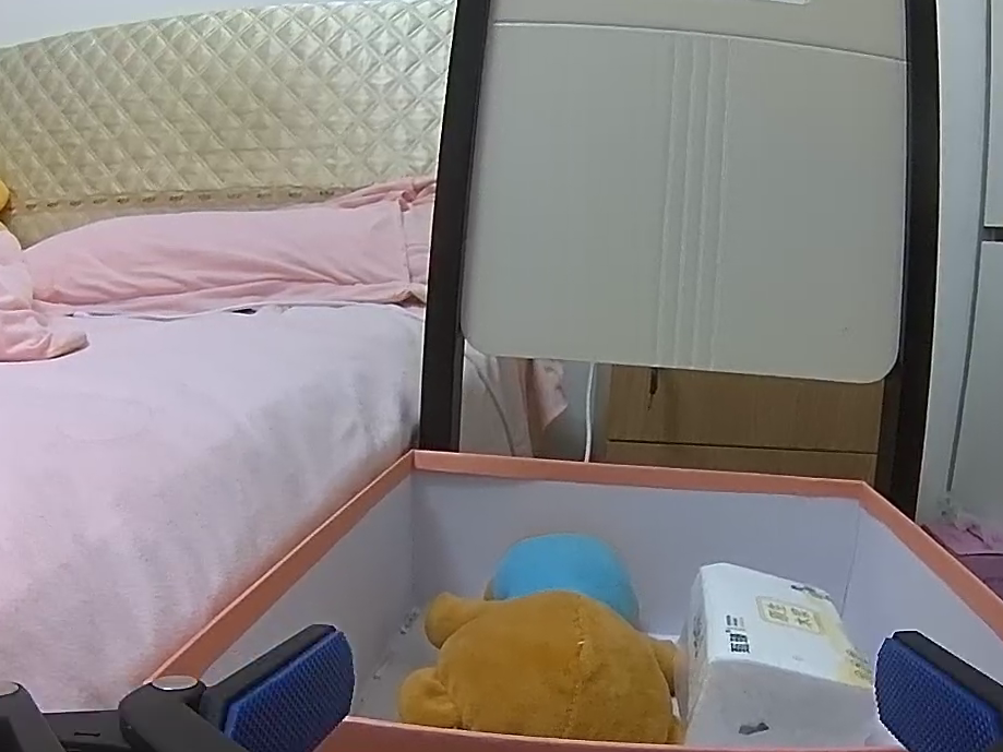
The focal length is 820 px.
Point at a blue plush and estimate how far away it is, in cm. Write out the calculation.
Pixel: (544, 562)
Edge pixels: (501, 559), (631, 585)
Apparent span = sqrt((631 - 501)**2 + (585 - 559)**2) = 133 px
Actual span ~ 7.8 cm
Distance from the camera = focal length * actual span / apparent span = 820 * 7.8 / 133 = 48.1 cm
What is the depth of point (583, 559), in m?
0.471
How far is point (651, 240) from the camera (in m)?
0.527
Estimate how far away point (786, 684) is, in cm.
36.8
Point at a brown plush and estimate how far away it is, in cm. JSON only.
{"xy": [538, 665], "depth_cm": 34.6}
